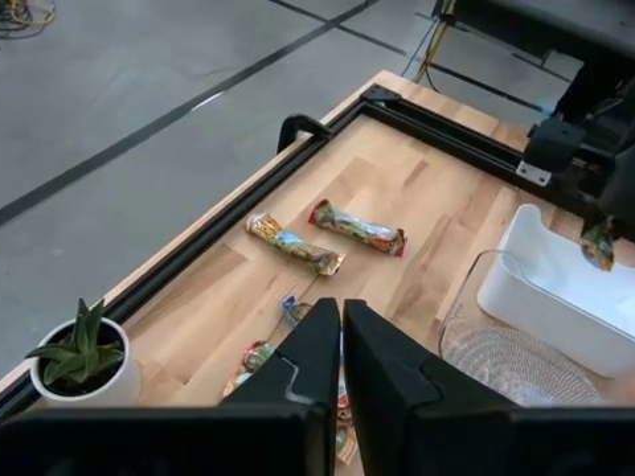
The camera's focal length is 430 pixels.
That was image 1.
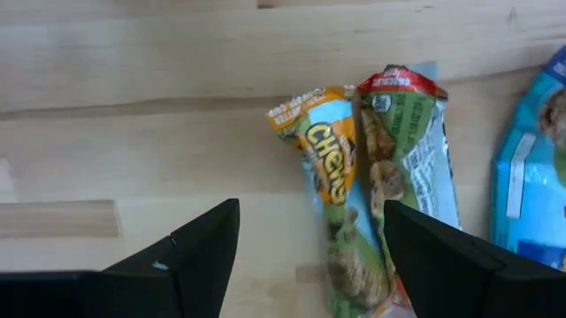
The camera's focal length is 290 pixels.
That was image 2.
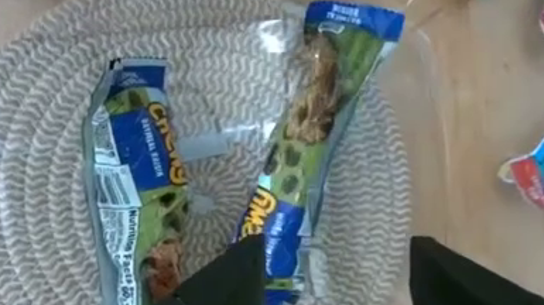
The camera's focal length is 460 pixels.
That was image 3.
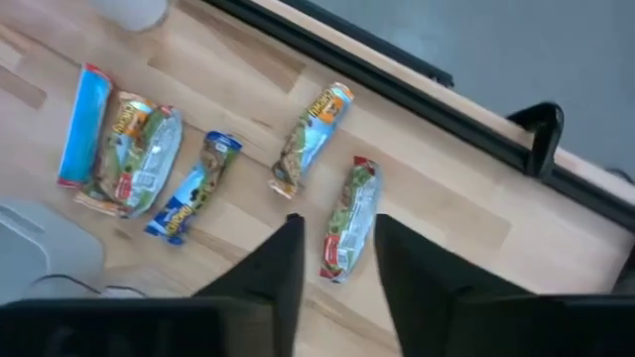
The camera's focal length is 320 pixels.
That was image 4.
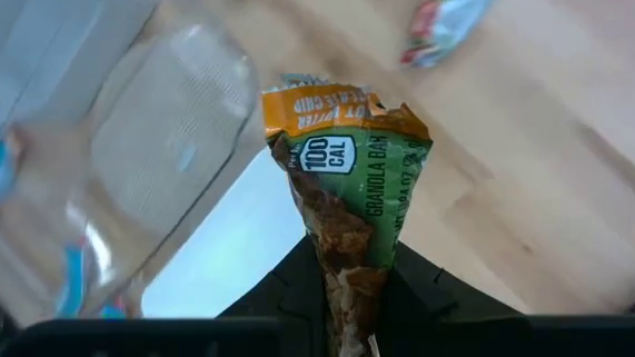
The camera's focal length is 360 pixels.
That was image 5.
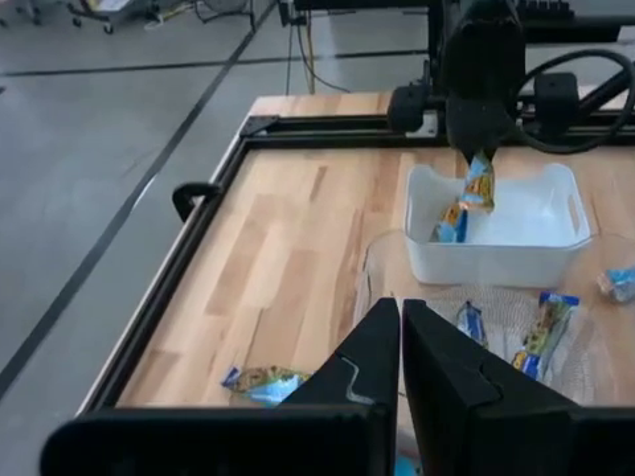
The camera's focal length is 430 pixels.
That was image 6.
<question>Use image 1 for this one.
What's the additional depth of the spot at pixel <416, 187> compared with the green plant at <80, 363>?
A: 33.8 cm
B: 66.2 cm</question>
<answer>A</answer>
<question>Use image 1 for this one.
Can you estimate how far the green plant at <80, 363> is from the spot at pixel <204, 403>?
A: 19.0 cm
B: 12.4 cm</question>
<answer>B</answer>
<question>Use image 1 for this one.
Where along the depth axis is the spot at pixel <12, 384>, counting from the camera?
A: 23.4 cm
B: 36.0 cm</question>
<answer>B</answer>
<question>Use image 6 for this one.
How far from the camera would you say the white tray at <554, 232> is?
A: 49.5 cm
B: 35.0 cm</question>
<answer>A</answer>
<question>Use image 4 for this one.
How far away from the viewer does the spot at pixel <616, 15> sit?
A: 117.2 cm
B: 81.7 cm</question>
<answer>A</answer>
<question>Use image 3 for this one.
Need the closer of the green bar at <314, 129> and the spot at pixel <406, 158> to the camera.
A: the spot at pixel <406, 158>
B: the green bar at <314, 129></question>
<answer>B</answer>
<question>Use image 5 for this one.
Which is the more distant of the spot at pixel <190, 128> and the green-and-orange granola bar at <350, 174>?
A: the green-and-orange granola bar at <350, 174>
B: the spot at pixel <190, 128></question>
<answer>B</answer>
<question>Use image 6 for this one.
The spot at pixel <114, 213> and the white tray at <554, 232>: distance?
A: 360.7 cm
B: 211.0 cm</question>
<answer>B</answer>
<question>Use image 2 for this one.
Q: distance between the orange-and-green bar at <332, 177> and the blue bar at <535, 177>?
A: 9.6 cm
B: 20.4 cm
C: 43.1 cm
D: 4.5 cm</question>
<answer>A</answer>
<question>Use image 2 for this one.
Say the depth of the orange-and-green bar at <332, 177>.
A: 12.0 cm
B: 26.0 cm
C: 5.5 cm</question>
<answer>A</answer>
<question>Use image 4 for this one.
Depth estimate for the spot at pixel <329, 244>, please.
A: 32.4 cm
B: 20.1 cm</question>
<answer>A</answer>
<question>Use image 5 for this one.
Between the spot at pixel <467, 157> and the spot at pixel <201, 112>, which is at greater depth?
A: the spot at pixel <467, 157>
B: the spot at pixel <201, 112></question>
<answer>B</answer>
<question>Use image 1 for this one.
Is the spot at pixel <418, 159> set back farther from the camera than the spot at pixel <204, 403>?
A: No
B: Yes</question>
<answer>B</answer>
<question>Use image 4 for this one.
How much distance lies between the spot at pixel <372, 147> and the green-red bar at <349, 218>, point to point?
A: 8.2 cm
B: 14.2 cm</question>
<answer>A</answer>
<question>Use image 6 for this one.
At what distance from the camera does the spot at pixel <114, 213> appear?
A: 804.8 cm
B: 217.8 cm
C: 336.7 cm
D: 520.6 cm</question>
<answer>B</answer>
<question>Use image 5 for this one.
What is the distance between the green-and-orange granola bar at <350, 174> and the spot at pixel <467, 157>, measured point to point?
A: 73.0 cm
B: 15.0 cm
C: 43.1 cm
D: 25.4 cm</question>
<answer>D</answer>
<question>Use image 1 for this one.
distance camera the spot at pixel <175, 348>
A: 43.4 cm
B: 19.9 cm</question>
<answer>A</answer>
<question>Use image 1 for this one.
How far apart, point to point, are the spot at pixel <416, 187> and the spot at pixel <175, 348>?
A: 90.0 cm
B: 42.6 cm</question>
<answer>B</answer>
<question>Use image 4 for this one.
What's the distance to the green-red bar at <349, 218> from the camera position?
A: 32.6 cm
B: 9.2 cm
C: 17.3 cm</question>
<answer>A</answer>
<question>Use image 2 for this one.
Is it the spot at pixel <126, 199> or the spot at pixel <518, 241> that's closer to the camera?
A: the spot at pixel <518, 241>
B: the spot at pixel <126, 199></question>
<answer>A</answer>
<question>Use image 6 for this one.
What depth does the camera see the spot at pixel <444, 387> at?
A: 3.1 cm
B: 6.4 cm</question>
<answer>B</answer>
